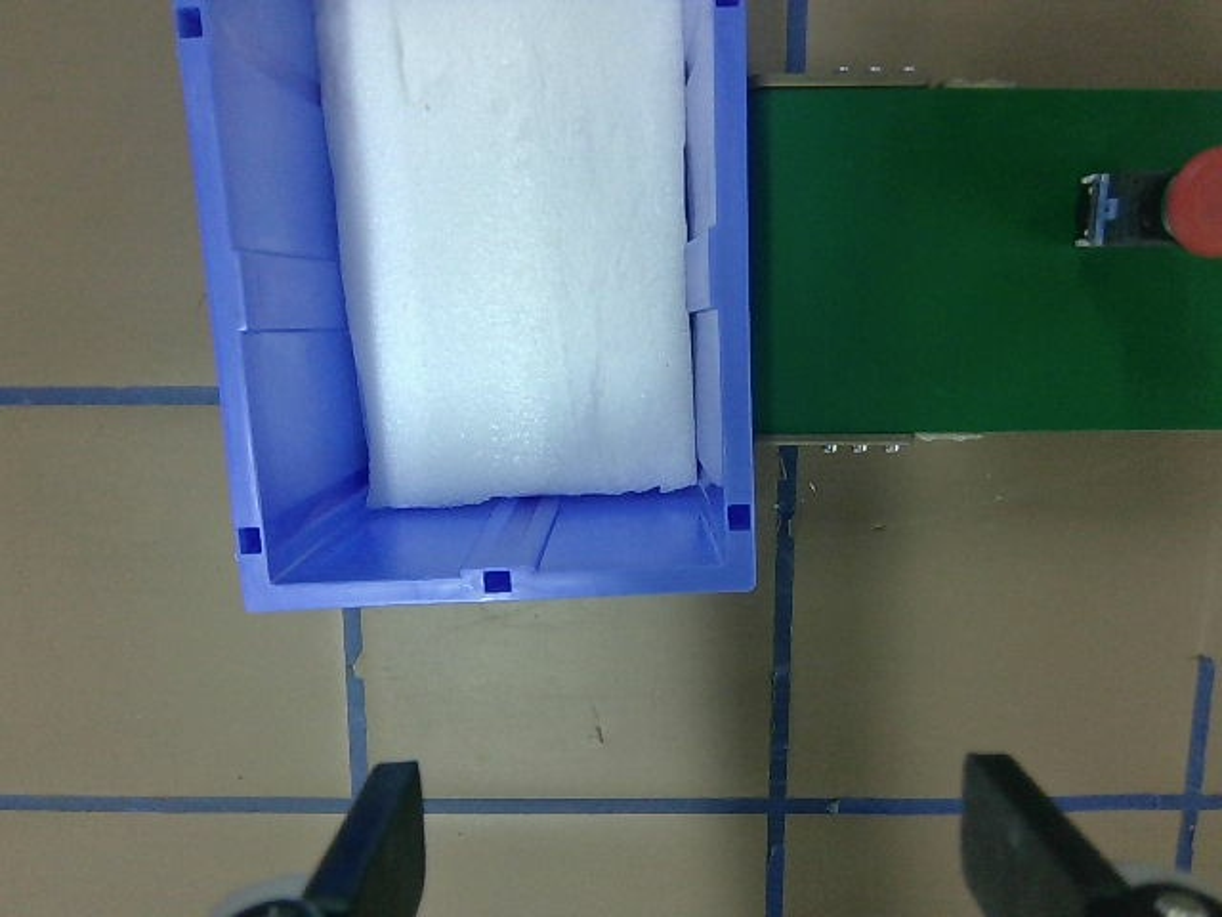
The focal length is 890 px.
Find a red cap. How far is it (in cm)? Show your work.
Position in the image: (1194, 195)
Endpoints: (1193, 159), (1193, 253)
Size in pixels = 253 - 159 = 94 px
Actual size: about 3.5 cm
Depth = focal length * actual size / size in pixels = 890 * 3.5 / 94 = 33.1 cm
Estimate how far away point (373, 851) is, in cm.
11.9
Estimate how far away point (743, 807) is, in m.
0.513
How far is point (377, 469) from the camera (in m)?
0.446
